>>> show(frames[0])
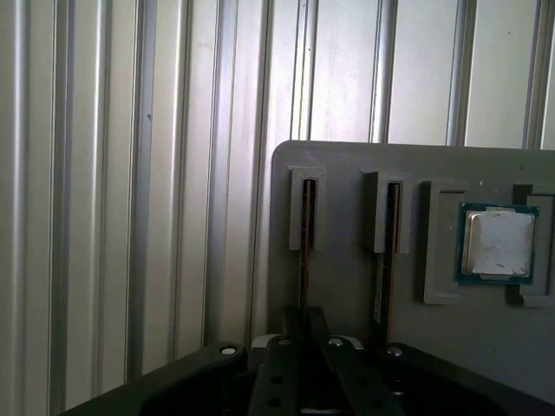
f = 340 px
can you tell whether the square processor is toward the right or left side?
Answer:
right
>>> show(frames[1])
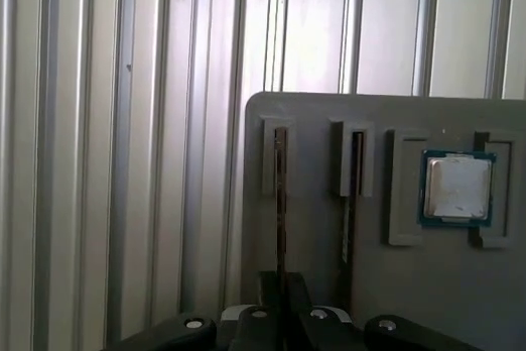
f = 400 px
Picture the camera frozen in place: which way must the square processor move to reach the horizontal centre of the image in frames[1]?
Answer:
left
